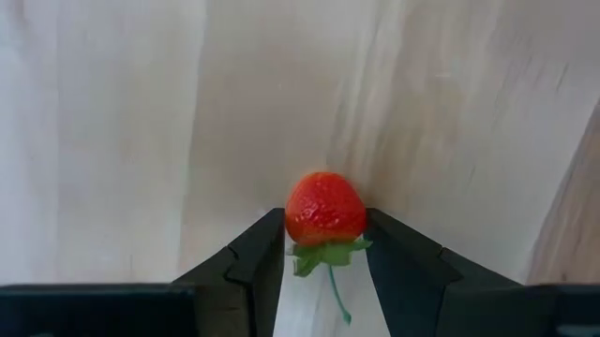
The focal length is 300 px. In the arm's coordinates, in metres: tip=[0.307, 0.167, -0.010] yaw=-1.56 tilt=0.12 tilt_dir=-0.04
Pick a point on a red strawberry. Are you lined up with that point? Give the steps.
Red strawberry: at (324, 208)
Where the gripper would land: (330, 224)
Error right in the picture ≈ -0.003 m
Error up in the picture ≈ 0.010 m
Picture right, in the arm's axes = (cos(yaw), sin(yaw)) = (cos(-1.56), sin(-1.56)) = (0.011, -1.000)
Picture up, in the arm's axes = (-sin(yaw), cos(yaw)) = (1.000, 0.011)
Move = error right × picture right + error up × picture up = -0.003 × (0.011, -1.000) + 0.010 × (1.000, 0.011) = (0.010, 0.003) m
Goal = tip + move = (0.307, 0.167) + (0.010, 0.003) = (0.317, 0.170) m
Length of the move = √(0.010² + 0.003²) = 0.010 m
Lined up (within 0.02 m)? 0.010 < 0.02, so yes
